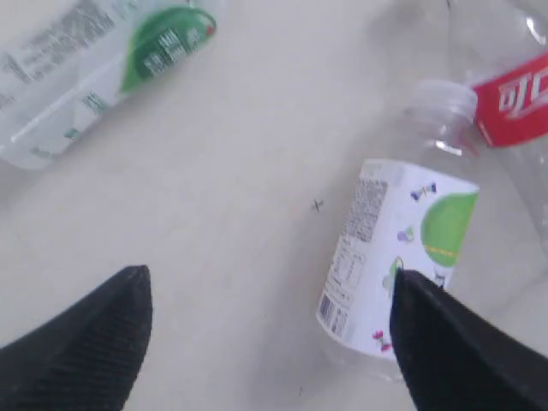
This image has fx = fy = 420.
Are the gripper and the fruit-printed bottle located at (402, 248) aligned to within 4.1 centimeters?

no

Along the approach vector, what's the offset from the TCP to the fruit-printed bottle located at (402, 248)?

About 0.107 meters, forward only.

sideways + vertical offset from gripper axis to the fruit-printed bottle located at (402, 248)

Move 0.071 meters to the right and 0.043 meters down.

